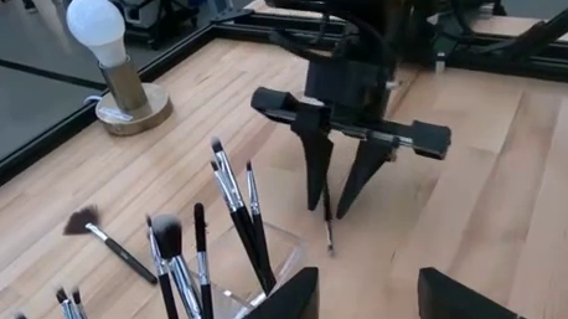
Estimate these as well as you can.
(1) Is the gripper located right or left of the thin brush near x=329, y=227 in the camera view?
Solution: right
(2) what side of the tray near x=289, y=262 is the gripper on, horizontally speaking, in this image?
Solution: right
